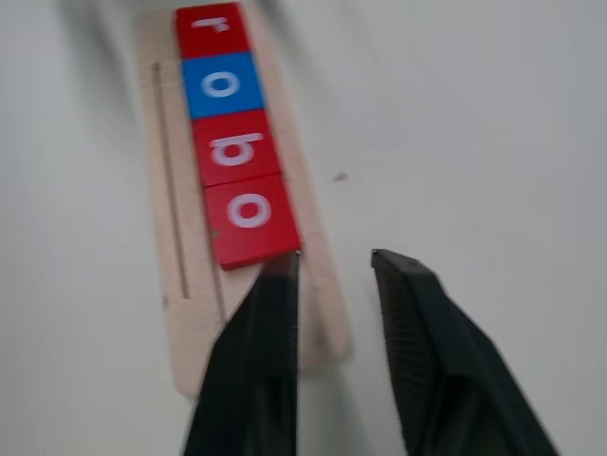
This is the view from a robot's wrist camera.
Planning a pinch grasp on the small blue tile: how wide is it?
3.0 cm
